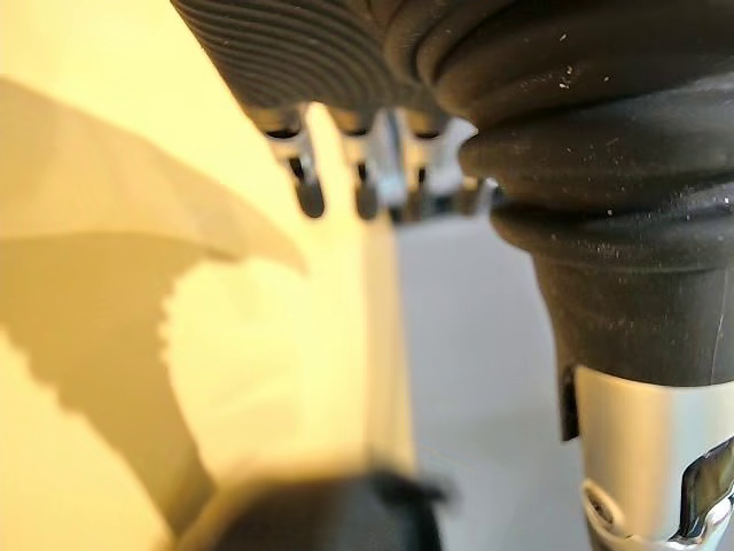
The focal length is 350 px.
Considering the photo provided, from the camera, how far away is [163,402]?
4.54 inches

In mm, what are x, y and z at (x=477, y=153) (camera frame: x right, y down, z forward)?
(18, -24, 63)

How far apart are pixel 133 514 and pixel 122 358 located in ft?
0.14

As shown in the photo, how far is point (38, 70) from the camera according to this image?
0.316ft

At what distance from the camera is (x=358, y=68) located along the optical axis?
0.08m

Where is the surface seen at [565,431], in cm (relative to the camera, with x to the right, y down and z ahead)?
(3.9, 3.0, 7.2)

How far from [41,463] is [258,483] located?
88 millimetres

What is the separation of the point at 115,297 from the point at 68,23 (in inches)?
3.47

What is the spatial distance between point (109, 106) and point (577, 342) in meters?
0.15

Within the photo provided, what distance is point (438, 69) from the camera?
62 millimetres

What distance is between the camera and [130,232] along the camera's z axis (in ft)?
0.38

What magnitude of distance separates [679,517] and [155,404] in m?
0.14

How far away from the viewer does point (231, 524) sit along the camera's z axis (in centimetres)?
12.9

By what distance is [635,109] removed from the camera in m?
0.04

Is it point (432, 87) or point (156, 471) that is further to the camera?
point (156, 471)

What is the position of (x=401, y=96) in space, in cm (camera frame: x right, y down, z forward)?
(0.7, -4.9, 9.0)

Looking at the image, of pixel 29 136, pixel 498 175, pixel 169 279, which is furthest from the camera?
pixel 169 279

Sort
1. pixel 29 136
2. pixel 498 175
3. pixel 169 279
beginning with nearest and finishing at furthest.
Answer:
pixel 498 175
pixel 29 136
pixel 169 279

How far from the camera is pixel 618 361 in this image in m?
0.06

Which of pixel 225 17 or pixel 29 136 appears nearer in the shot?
pixel 225 17

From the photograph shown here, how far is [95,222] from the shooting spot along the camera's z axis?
10.4cm

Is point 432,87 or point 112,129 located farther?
point 112,129

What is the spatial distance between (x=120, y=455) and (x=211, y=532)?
4.7 centimetres
